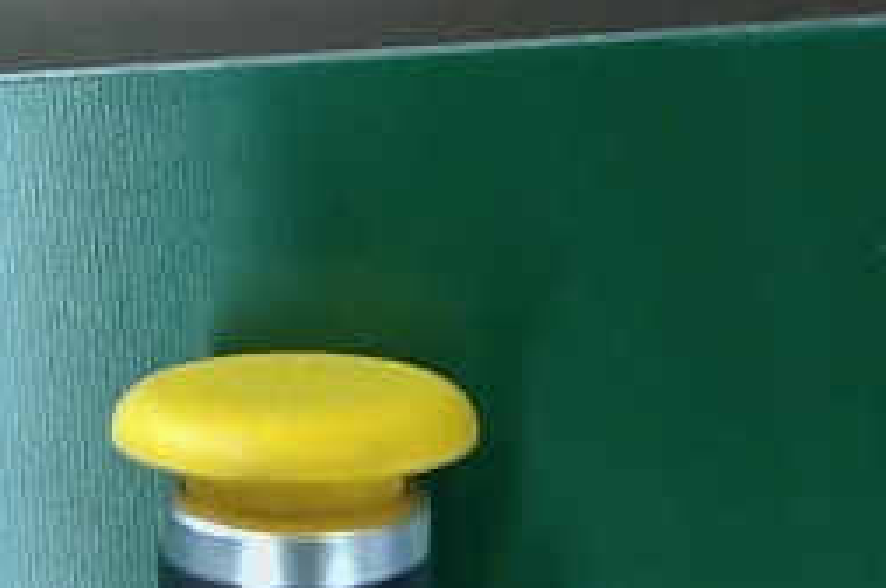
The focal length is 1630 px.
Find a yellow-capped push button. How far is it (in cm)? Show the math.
Position in the image: (281, 439)
Opposite edges: (117, 441), (474, 441)
Size in pixels = 474 − 117 = 357 px
True size ≈ 4.1 cm
Distance = focal length × true size ÷ size in pixels = 1630 × 4.1 ÷ 357 = 18.7 cm
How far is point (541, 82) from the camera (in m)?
0.191
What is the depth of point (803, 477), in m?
0.188
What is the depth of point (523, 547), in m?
0.193
